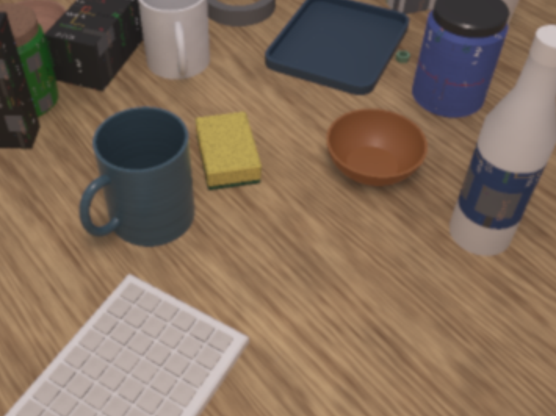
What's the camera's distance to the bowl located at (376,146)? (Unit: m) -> 0.77 m, roughly.
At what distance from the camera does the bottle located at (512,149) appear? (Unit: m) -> Looks like 0.58 m.
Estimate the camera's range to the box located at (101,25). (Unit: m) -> Somewhere near 0.80 m.
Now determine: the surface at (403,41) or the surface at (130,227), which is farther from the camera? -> The surface at (403,41), I'd say.
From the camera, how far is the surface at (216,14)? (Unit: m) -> I'd say 0.92 m.
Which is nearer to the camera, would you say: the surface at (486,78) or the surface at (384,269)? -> The closer one is the surface at (384,269).
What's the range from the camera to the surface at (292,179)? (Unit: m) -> Somewhere near 0.74 m.
